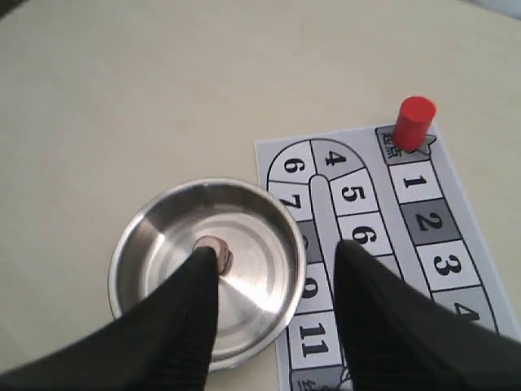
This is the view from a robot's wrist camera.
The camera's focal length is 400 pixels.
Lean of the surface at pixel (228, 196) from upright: 9 deg
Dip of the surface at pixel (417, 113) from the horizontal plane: 2 deg
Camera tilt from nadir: 28 deg
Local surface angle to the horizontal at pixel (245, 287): 1 deg
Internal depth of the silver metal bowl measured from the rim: 4.2 cm
